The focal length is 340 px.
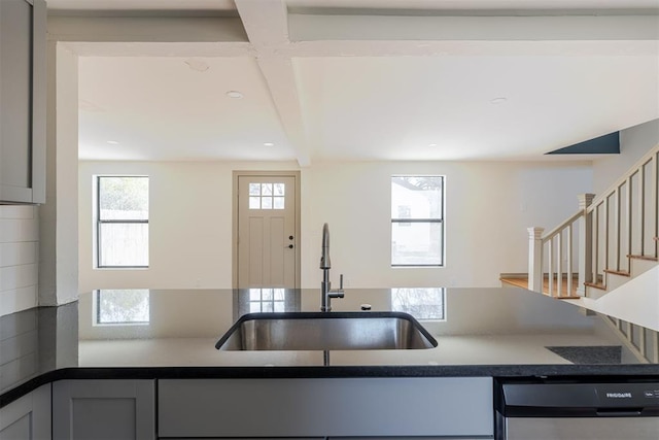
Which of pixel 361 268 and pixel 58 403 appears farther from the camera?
pixel 361 268

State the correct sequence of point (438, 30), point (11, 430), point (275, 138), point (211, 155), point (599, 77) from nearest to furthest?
point (11, 430) < point (438, 30) < point (599, 77) < point (275, 138) < point (211, 155)

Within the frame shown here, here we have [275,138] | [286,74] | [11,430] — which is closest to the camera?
[11,430]

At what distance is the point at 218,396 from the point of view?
2.67 feet

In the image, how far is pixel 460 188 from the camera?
4.86m

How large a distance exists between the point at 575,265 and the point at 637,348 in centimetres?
485

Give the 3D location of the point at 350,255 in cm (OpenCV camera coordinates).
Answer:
(31, 51, 488)

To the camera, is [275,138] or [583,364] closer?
[583,364]

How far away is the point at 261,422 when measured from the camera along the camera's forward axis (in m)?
0.82

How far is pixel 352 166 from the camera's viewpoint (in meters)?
4.88

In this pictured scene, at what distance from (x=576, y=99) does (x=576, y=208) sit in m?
3.06

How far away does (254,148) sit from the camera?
402cm

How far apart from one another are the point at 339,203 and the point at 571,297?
9.54 feet

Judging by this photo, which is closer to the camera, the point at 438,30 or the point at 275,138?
the point at 438,30

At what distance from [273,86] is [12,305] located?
1.56 metres

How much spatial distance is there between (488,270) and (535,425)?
14.6ft

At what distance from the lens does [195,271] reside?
16.0ft

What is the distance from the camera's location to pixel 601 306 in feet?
9.09

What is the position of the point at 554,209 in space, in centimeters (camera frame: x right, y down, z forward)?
(326, -15, 487)

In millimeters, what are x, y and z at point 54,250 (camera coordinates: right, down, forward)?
(-1110, 124, 1353)

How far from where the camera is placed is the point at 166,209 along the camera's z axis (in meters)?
4.84

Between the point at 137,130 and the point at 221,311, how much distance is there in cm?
265

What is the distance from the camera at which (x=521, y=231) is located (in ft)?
15.9
